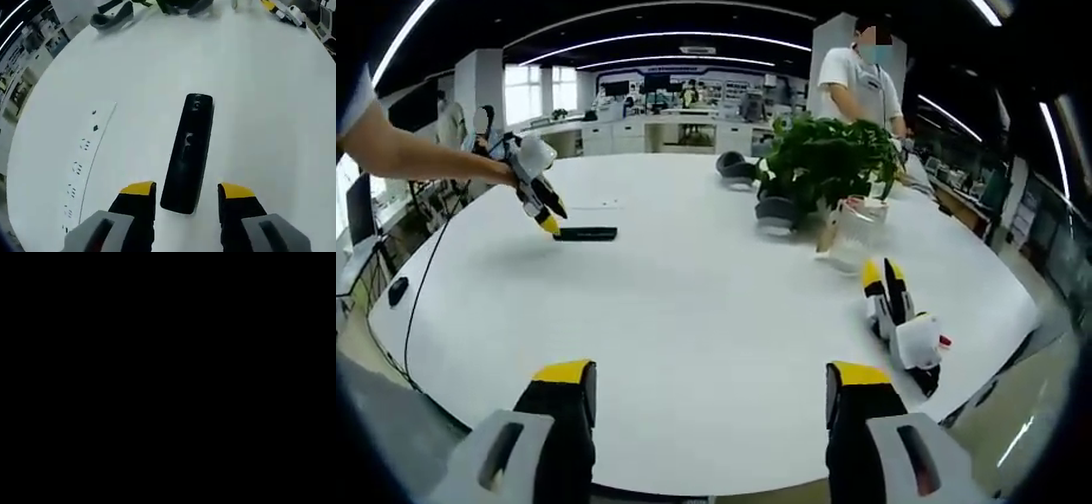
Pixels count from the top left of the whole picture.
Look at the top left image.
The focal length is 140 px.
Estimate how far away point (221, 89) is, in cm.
20.8
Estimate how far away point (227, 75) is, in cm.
22.1
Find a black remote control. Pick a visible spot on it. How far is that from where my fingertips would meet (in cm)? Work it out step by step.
Where the fingertips would meet: at (185, 166), depth ≈ 12.4 cm
Black remote control: at (189, 152), depth ≈ 15.7 cm
Ahead = object depth − fingertip depth = 15.7 − 12.4 = 3.3 cm
Right of the fingertips ≈ 0.5 cm
Down from the fingertips ≈ -0.4 cm
Distance = √(ahead² + right² + down²) = √(3.3² + 0.5² + (-0.4)²) = 3.4 cm
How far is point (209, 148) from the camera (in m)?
0.17
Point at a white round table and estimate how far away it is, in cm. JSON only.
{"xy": [280, 115], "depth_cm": 17.8}
